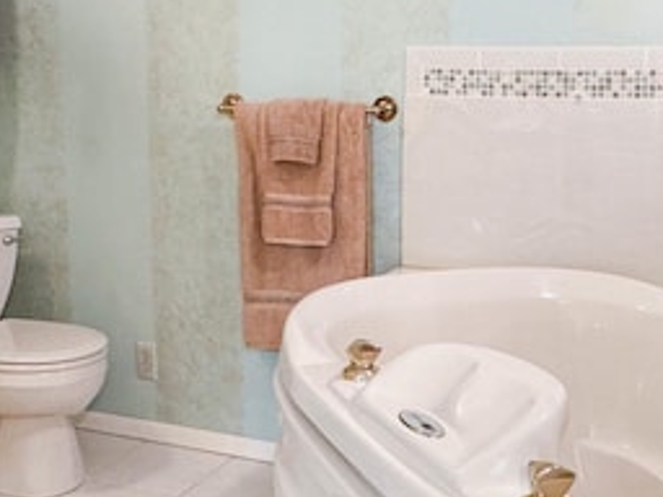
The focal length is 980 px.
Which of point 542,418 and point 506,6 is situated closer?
point 542,418

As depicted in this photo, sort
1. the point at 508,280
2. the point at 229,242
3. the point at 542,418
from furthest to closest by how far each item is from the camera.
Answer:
the point at 229,242
the point at 508,280
the point at 542,418

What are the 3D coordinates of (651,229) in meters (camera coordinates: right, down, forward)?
(0.81, -0.05, 2.44)

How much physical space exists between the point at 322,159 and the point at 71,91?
3.12 ft

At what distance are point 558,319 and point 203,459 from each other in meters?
1.27

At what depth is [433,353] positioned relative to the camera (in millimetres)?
1904

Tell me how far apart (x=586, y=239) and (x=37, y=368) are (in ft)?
4.89

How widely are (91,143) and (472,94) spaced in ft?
4.11

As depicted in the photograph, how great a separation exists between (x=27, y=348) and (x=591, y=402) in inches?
60.6

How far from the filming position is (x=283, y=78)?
2807mm

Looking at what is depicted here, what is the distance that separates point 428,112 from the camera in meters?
2.63

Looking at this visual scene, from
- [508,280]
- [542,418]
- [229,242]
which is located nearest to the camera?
[542,418]

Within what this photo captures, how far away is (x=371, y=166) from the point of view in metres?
2.72

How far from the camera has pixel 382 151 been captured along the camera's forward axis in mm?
2720

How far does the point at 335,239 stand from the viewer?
269cm

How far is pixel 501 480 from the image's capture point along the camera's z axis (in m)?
1.37

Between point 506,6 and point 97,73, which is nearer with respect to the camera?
point 506,6

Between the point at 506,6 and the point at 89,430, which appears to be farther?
the point at 89,430

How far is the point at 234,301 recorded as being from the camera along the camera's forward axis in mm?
3007

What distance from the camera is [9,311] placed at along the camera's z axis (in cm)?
334

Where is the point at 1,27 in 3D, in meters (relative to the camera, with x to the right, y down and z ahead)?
(-1.06, -0.72, 3.18)

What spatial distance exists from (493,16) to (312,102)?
539 mm

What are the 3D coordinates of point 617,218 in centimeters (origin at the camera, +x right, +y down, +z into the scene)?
(73, -8, 248)
